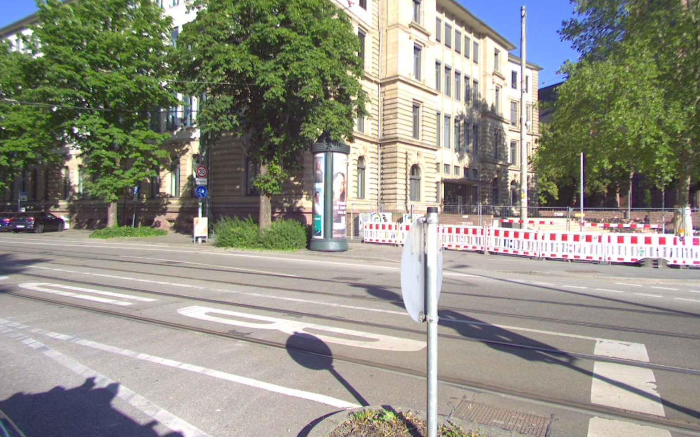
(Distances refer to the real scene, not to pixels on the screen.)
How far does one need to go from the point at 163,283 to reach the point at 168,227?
2424 cm

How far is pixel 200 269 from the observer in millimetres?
12279

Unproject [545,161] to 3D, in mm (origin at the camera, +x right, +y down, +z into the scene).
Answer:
(12816, -3625, 29005)

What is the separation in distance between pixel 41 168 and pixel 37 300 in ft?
136

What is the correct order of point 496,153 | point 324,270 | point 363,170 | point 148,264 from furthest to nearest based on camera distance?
1. point 496,153
2. point 363,170
3. point 148,264
4. point 324,270

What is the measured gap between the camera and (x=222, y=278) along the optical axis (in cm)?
1036

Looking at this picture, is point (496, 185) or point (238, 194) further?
point (496, 185)

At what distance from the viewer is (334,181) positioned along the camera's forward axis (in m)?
18.2

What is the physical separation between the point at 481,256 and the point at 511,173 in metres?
36.4

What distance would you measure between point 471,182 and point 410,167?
300 inches

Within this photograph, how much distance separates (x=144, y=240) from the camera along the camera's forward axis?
2517cm

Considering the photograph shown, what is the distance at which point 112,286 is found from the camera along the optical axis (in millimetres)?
9224

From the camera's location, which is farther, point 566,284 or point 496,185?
point 496,185

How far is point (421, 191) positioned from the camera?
3523 centimetres

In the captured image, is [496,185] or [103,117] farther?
[496,185]

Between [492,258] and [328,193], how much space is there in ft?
22.9

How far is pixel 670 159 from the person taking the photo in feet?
80.2

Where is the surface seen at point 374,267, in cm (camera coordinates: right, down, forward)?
(76, 146, 1367)

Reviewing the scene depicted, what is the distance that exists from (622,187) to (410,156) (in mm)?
47798

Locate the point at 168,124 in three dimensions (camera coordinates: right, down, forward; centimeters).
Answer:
(-1332, -675, 3261)

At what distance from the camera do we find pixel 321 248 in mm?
18118

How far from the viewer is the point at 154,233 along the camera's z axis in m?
27.6

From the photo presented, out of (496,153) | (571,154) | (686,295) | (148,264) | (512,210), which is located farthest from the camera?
(512,210)
